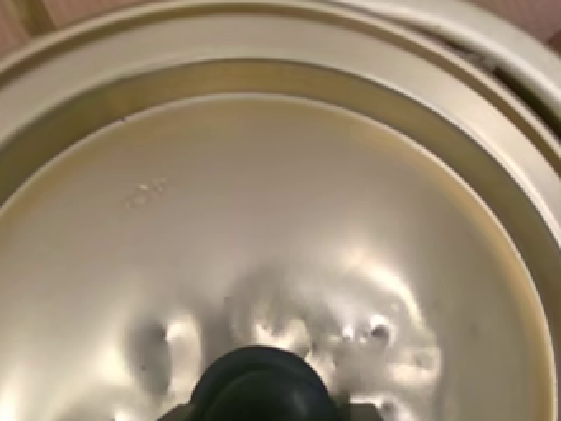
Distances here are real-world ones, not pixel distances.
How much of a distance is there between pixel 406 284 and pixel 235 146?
0.047 meters

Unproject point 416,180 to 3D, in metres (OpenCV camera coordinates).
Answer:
(0.030, -0.006, 0.140)

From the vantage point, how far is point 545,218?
138mm

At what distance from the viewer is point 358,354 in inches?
5.33

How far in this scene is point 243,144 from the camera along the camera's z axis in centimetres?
14.0

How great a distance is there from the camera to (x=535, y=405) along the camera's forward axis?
138mm

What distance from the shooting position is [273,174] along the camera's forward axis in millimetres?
139

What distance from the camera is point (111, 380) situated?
0.135 m

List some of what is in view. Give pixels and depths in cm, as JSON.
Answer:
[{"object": "lid", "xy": [302, 240], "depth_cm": 13.8}]

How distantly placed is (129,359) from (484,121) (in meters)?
0.091

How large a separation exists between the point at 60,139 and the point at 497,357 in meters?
0.104

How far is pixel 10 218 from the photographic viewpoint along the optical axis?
0.136 metres

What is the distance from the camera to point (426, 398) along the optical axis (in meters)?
0.135

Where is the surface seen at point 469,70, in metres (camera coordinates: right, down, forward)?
(0.041, -0.030, 0.138)
